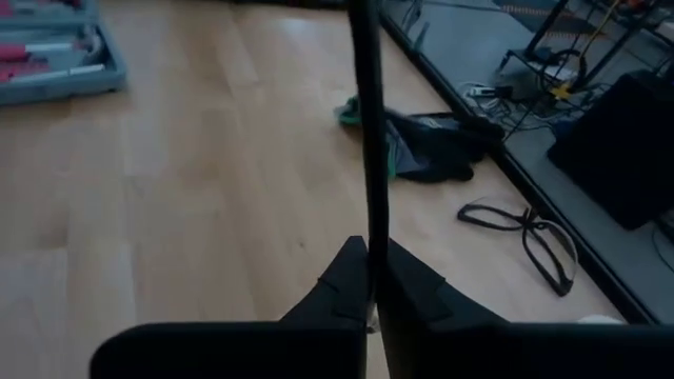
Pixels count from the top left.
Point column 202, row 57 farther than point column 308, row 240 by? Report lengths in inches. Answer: 5.6
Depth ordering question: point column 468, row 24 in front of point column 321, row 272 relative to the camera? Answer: no
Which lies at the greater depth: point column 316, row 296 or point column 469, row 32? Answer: point column 469, row 32
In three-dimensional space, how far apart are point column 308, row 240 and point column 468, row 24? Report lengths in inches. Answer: 142.2
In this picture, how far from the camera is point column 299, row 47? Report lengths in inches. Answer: 22.6
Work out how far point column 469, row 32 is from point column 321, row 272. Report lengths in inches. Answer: 136.8
